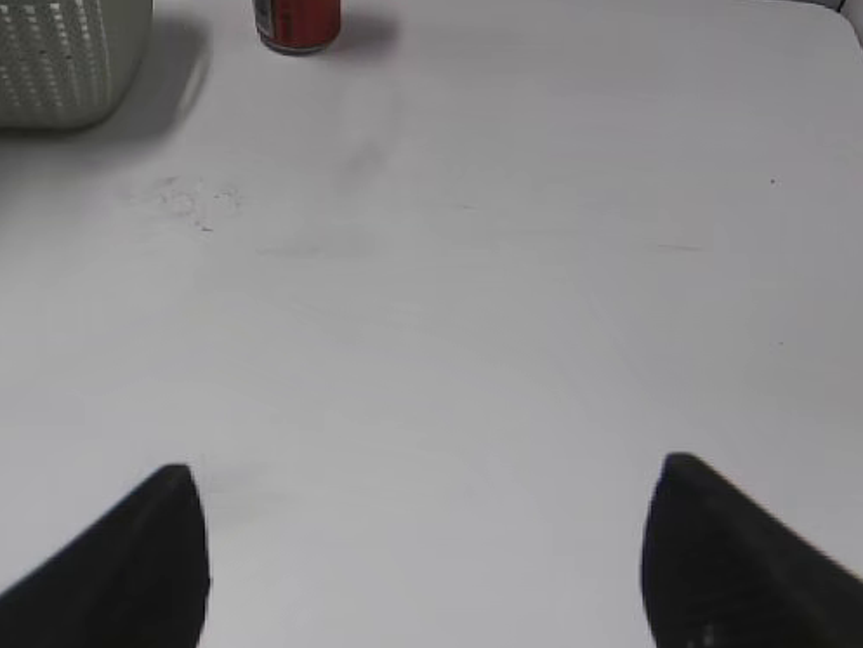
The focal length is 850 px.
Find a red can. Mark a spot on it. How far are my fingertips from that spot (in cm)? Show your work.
Where the fingertips would meet: pixel (431, 531), depth ≈ 12.1 cm
Red can: pixel (299, 6), depth ≈ 51.9 cm
Ahead = object depth − fingertip depth = 51.9 − 12.1 = 39.8 cm
Right of the fingertips ≈ -8.4 cm
Down from the fingertips ≈ -23.5 cm
Total distance = √(ahead² + right² + down²) = √(39.8² + (-8.4)² + (-23.5)²) = 47.0 cm
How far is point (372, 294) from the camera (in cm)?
42.3
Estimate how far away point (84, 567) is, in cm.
8.9
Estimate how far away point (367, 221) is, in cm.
45.5
